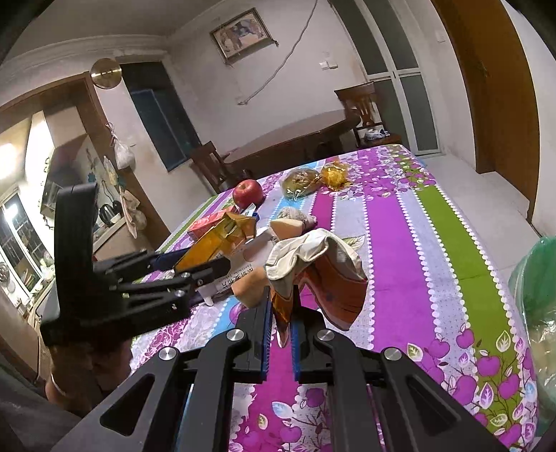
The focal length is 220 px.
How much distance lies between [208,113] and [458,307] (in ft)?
9.545

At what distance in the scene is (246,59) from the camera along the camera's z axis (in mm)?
1950

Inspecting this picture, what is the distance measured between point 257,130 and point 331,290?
2.624m

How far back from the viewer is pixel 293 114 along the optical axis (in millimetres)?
2236

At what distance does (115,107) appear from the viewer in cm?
128.9

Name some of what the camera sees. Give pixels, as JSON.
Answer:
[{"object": "green bag", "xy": [542, 296]}]

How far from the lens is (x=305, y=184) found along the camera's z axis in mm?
501

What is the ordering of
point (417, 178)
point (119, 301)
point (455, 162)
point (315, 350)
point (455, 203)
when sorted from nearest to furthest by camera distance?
1. point (315, 350)
2. point (119, 301)
3. point (455, 203)
4. point (417, 178)
5. point (455, 162)

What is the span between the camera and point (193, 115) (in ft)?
7.975

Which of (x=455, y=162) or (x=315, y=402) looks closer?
(x=315, y=402)

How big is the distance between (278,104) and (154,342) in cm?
248.4

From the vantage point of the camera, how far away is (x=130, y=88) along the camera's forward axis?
4.969 ft

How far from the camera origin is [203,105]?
93.01 inches

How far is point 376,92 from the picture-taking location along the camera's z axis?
1.895 metres

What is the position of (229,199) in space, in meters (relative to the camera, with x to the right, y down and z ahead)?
(-0.169, -0.093, 0.751)

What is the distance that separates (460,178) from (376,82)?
132.4cm

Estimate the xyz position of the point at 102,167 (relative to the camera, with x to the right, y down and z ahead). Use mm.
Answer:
(-1607, -557, 1494)

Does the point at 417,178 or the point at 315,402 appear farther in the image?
the point at 417,178
